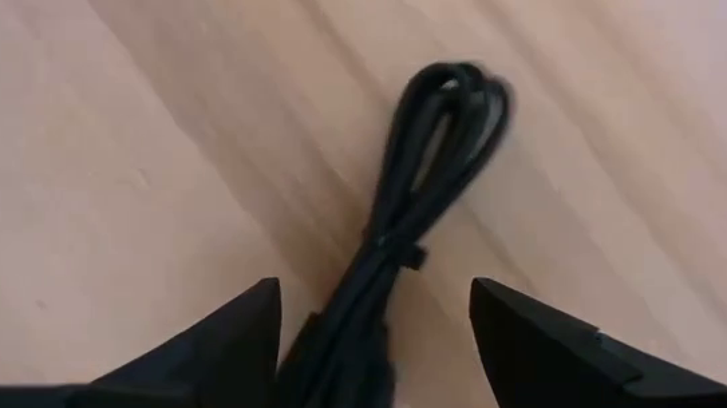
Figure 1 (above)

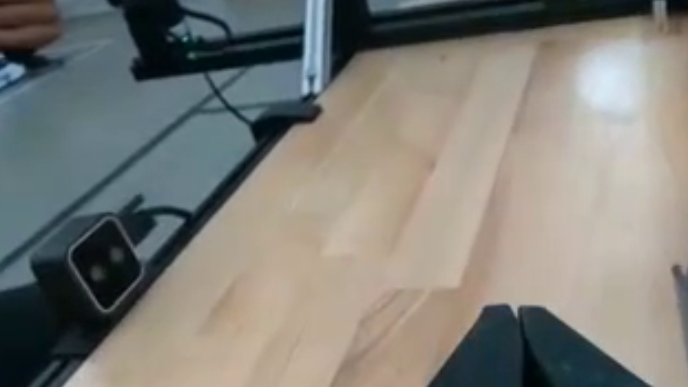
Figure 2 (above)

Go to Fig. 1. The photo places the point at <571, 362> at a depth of 70 mm.
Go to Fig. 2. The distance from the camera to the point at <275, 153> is 597 mm.
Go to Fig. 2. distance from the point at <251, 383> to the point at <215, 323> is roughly 61 mm
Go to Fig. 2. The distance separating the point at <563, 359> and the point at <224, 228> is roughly 428 mm.
